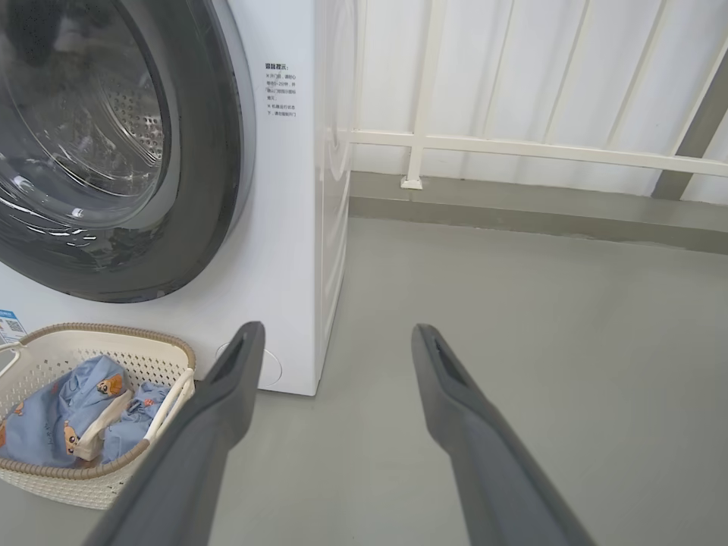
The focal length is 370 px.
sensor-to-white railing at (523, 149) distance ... 46.1 inches.
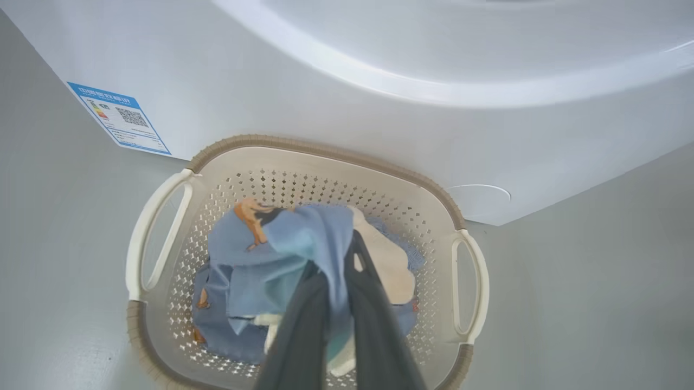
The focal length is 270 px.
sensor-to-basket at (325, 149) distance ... 10.9 inches.
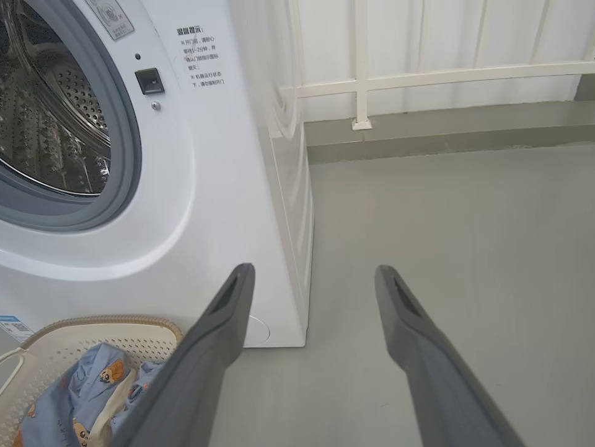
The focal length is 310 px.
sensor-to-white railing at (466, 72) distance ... 38.6 inches.
